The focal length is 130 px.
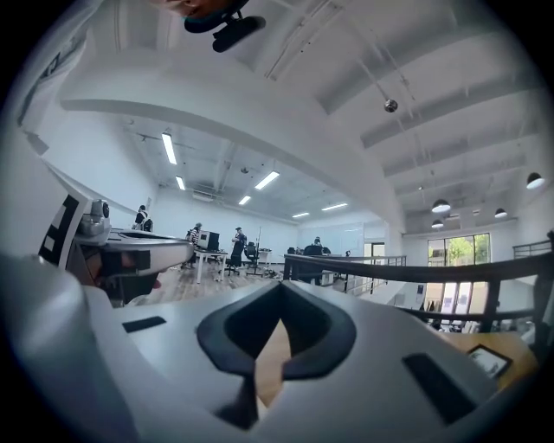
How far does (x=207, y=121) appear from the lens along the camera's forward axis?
3.330 feet

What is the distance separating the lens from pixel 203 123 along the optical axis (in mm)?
1030

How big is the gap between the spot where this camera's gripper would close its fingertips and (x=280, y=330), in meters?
0.503

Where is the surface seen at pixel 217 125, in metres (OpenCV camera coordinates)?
(-0.621, -0.924, 1.079)

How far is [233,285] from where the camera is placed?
2.850 m

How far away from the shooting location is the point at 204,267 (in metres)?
3.851

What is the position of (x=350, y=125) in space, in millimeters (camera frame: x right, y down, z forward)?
(1578, -2075, 2342)

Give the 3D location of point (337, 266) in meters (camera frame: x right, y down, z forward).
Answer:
(0.432, 0.364, 0.899)

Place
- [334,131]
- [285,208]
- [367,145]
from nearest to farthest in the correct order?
[334,131] → [367,145] → [285,208]

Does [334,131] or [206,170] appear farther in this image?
[206,170]

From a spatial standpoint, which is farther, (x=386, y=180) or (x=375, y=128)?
(x=386, y=180)

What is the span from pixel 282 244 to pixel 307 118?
17.204 ft

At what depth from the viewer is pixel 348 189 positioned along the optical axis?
7.108 ft

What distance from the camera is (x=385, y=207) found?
3.214 metres

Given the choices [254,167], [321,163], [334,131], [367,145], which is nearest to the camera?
[321,163]

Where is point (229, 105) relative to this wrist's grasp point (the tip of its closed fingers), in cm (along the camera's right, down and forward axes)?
(-53.2, -127.6, 99.5)

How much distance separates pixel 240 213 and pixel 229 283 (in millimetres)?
3214

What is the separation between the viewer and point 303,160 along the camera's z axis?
1.561 meters

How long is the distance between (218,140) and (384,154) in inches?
177.45

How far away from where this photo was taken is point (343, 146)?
7.163ft

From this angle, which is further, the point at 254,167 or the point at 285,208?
the point at 285,208

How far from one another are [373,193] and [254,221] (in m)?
4.614

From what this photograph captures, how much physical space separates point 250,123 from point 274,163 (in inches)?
106.89

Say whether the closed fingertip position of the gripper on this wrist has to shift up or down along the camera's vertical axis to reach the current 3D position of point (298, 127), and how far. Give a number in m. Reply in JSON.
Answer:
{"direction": "up", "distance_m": 1.302}

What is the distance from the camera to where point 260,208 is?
584.4cm

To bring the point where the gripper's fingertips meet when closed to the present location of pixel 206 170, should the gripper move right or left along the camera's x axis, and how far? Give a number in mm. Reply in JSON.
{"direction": "left", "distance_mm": 2603}

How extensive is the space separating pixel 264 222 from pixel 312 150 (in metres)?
4.567
